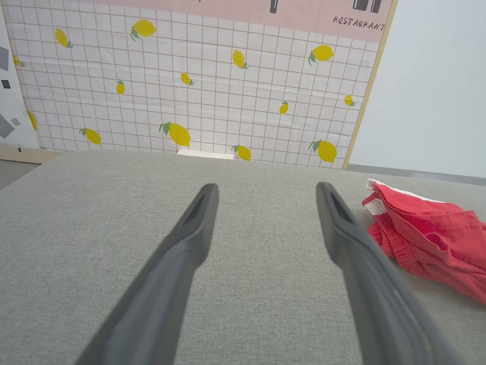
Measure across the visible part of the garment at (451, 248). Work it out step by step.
Physical size ≈ 7.8 cm
Edge pixels: (438, 281), (468, 210)
Apparent size = √((468 − 438)² + (281 − 210)²) = 77 px
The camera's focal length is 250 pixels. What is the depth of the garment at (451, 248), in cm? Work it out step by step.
Depth = focal length × physical size / apparent size = 250 × 7.8 / 77 = 25.3 cm
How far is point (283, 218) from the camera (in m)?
0.32
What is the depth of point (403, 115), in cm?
110.0
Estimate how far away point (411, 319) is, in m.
0.06
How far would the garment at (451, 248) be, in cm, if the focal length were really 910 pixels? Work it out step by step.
Depth = focal length × physical size / apparent size = 910 × 7.8 / 77 = 92.2 cm
